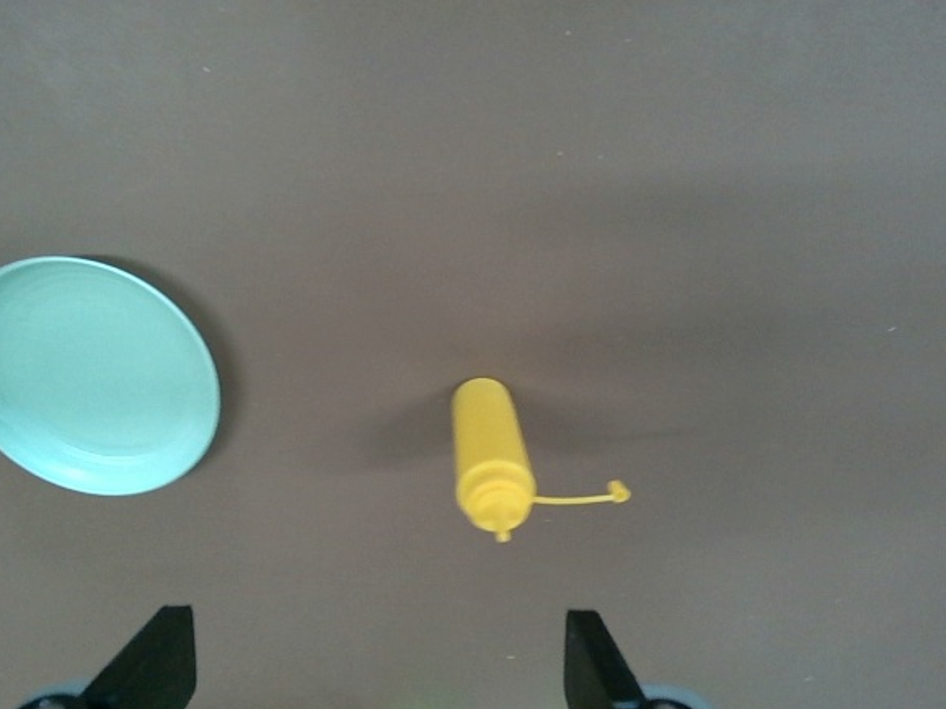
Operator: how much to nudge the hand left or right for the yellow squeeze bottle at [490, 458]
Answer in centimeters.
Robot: right 5.1 cm
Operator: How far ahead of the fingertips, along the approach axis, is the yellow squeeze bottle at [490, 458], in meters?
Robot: ~0.229 m
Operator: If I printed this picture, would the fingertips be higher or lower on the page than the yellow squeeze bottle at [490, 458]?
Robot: lower
